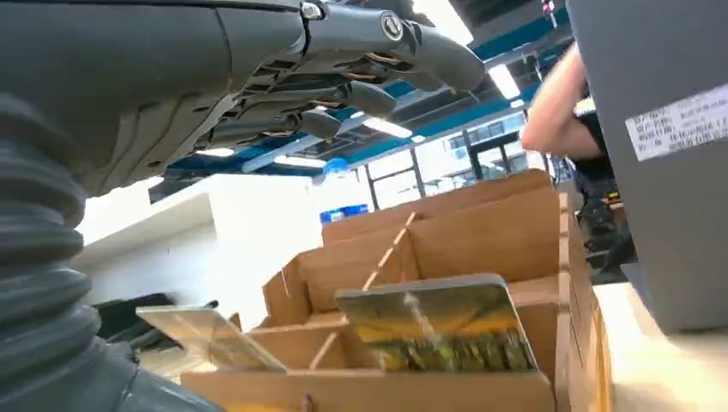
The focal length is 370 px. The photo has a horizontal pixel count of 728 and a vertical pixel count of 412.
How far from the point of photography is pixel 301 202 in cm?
58.5

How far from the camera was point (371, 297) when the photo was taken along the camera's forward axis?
0.376 feet

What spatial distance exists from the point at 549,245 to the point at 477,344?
131mm

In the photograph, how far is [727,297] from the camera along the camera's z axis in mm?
245

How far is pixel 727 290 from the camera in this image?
24.4 cm

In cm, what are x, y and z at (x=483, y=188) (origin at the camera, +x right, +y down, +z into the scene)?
(8.1, -1.4, 25.1)

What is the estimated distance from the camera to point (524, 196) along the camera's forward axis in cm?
22.3

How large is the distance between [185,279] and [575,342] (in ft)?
2.538

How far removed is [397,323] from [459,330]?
0.064ft

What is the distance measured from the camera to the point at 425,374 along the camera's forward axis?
124mm

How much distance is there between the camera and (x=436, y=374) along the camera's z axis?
122 mm

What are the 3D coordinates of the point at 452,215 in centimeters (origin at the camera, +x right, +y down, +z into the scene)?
(5.9, 0.4, 24.3)

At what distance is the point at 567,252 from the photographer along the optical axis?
0.509ft

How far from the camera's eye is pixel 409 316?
115 mm

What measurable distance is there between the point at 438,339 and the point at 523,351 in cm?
2.5

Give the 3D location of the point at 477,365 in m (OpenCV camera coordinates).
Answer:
(0.036, 0.049, 0.117)
